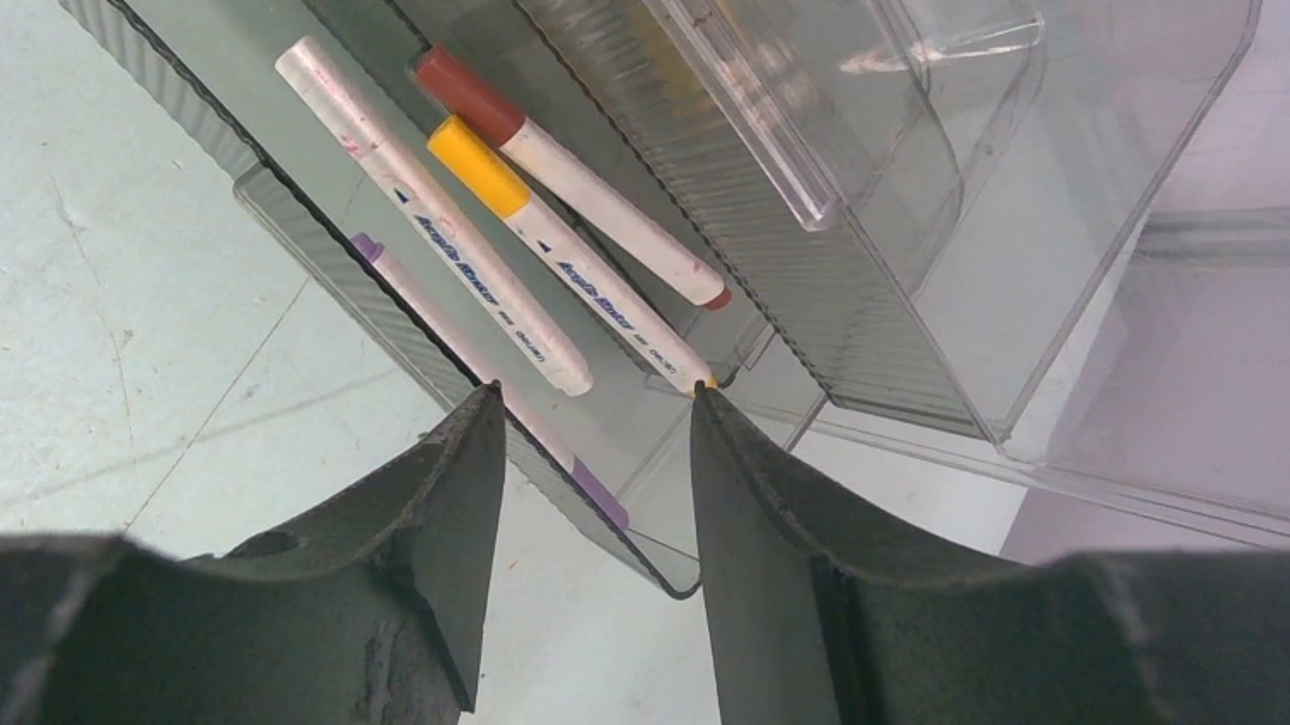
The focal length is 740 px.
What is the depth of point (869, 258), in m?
0.155
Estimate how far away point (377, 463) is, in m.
0.261
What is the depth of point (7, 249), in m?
0.204
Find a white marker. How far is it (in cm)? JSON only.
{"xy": [350, 118], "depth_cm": 18.0}
